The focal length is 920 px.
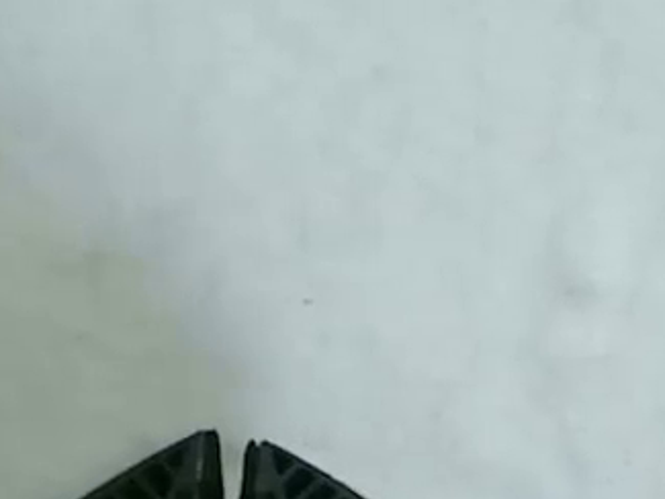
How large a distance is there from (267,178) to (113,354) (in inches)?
1.27

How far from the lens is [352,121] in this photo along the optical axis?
11.9cm

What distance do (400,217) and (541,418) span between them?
35 millimetres

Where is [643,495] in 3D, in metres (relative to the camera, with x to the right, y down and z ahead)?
(0.044, 0.035, 0.131)

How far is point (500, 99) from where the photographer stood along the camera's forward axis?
0.392 ft

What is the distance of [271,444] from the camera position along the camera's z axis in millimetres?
123

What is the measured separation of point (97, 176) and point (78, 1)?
0.071ft

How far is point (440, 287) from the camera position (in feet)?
0.41

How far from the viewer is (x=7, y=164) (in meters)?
0.12

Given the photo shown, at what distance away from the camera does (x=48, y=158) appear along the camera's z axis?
4.68 inches

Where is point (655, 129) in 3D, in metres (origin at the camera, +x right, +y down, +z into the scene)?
(0.040, -0.015, 0.121)

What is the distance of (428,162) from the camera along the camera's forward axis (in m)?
0.12

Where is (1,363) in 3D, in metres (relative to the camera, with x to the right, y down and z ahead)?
(-0.046, 0.016, 0.124)

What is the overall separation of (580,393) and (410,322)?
0.03 metres

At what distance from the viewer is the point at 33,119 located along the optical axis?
0.12m

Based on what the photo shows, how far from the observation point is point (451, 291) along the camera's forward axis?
0.12 meters

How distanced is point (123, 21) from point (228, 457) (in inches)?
2.36

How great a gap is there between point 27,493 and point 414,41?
0.268 ft
